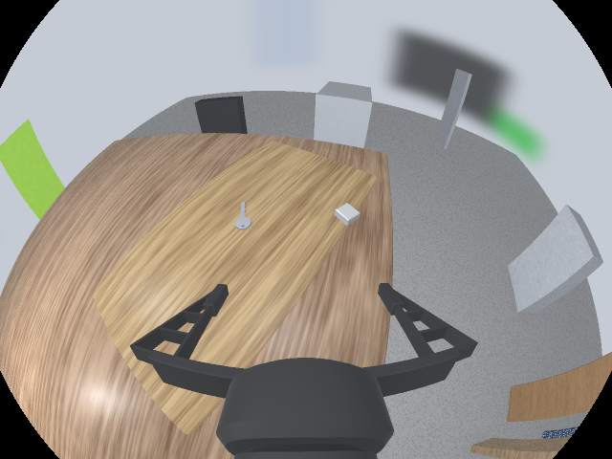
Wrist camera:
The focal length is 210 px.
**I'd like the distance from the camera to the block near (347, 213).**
Roughly 29.2 cm.

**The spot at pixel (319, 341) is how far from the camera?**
Roughly 19.7 cm.

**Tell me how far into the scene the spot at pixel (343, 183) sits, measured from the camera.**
Roughly 35.7 cm.

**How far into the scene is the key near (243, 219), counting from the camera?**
Roughly 29.5 cm.

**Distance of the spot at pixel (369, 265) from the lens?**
Roughly 25.6 cm.

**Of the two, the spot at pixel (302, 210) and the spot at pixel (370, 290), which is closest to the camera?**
The spot at pixel (370, 290).

